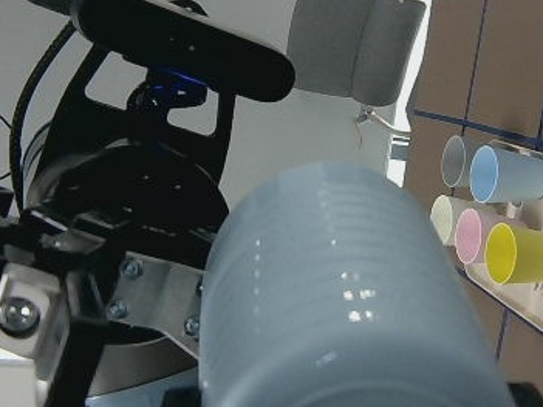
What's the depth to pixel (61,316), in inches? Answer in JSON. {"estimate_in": 6.6}
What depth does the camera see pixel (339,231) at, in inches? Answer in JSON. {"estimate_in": 6.2}
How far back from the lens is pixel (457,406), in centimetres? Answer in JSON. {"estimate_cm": 11.8}
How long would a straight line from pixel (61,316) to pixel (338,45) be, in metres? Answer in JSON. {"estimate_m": 2.241}
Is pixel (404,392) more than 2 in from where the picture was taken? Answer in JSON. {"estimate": true}
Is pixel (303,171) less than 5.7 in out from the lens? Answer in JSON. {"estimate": false}
